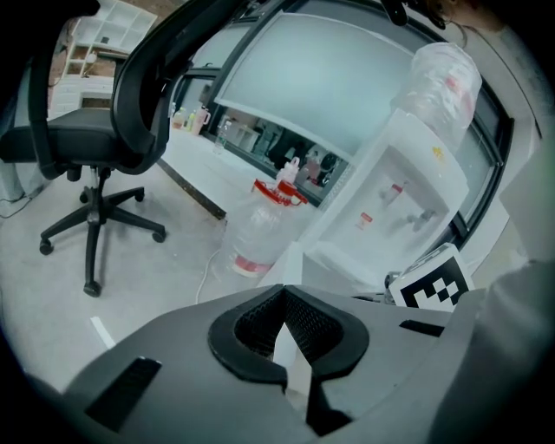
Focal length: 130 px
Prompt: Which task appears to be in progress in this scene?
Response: Possibly operating a water dispenser

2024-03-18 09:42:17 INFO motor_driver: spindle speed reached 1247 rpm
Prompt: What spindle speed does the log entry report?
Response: 1247 rpm

Prompt: Does point (322, 240) appear closer to the camera than point (286, 194) in this picture? Yes or no?
Response: Yes

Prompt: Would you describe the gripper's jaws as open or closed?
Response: Mostly closed

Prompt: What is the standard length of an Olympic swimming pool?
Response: 50 metres

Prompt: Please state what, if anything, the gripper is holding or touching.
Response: The gripper appears to be holding a thin, white, pointed object between its jaws.

Prompt: Is the spot at pixel (290, 264) at less than 6.1 inches from the camera? Yes or no?
Response: No

